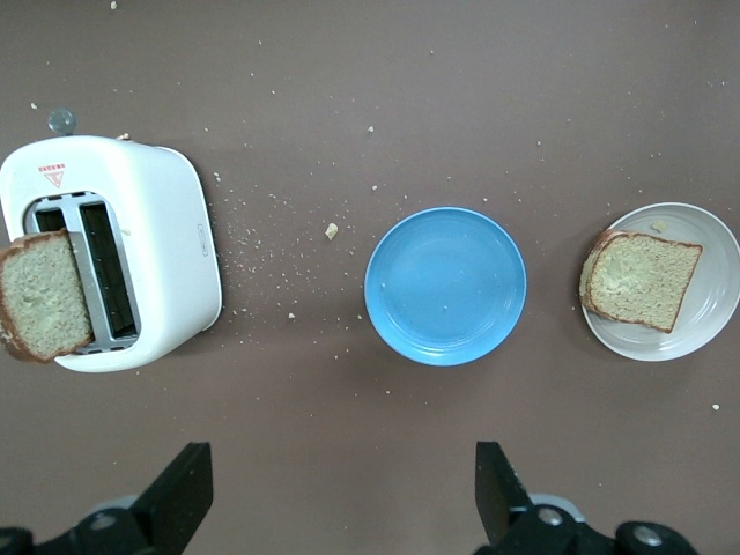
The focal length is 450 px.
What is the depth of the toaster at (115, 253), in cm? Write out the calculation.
Real size ~ 21.2 cm
Edges: (86, 136), (143, 363)
Size in pixels = sqrt((143 - 86)**2 + (363 - 136)**2) = 234 px
Distance from the camera = focal length * real size / size in pixels = 450 * 21.2 / 234 = 40.8 cm
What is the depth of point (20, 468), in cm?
62.9
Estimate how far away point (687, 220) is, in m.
0.539
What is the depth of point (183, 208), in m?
0.483
